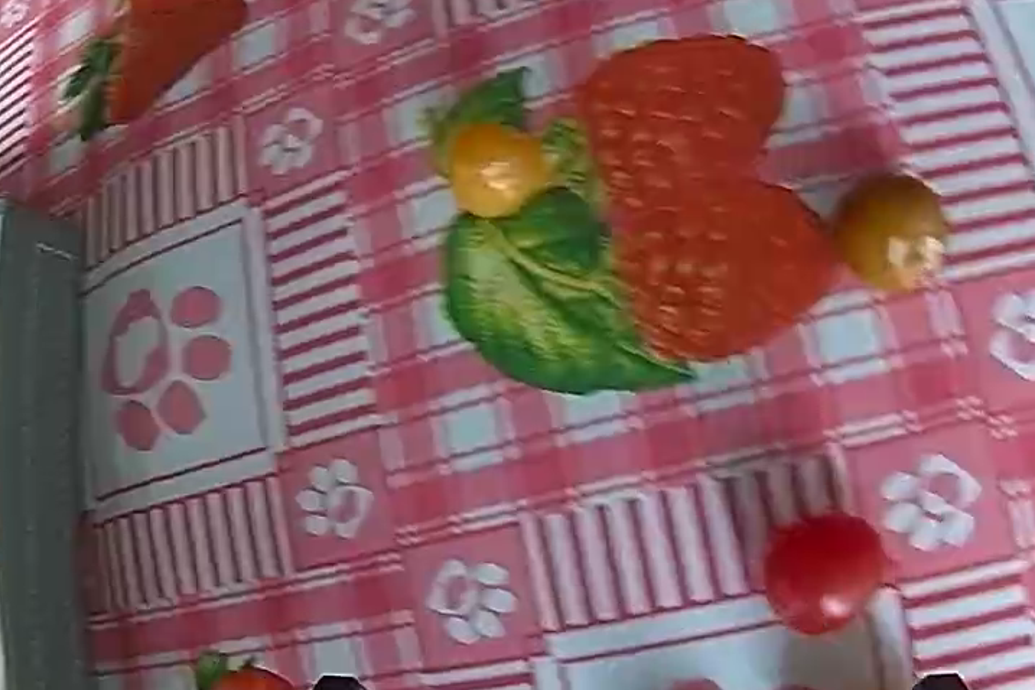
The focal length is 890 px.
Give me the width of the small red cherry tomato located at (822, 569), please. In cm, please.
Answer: 2.3 centimetres
